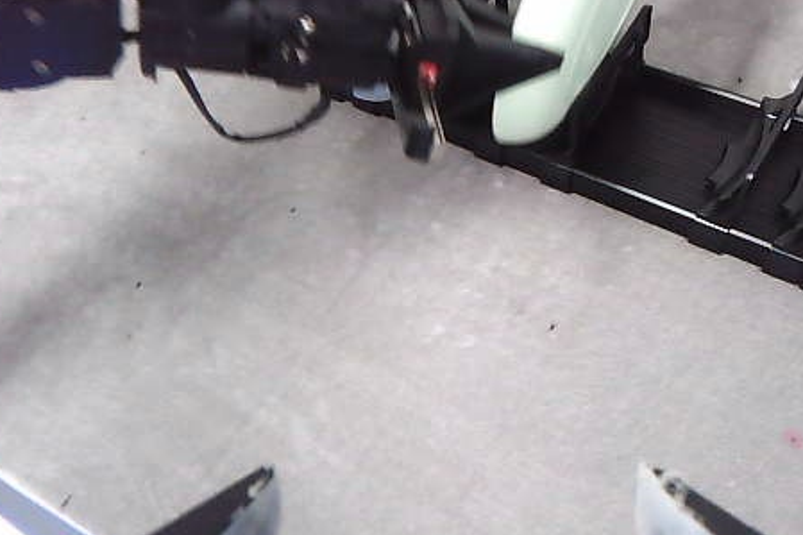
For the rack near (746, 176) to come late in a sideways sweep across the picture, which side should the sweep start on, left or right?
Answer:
left
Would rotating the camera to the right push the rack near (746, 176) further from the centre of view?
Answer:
no
